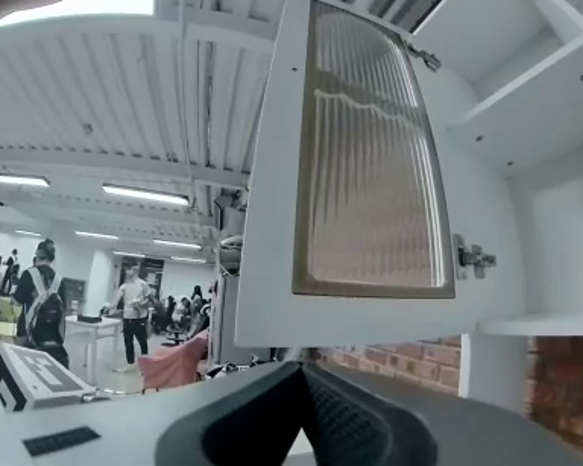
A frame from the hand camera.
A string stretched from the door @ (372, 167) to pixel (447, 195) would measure 5.3 inches.
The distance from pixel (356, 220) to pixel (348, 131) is 4.6 inches.
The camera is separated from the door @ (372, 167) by 10.4 inches.
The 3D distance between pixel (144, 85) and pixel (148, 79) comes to 3.3 inches.
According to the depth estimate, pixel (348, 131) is 10.5 inches from the camera.
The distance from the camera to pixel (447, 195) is 11.6 inches.
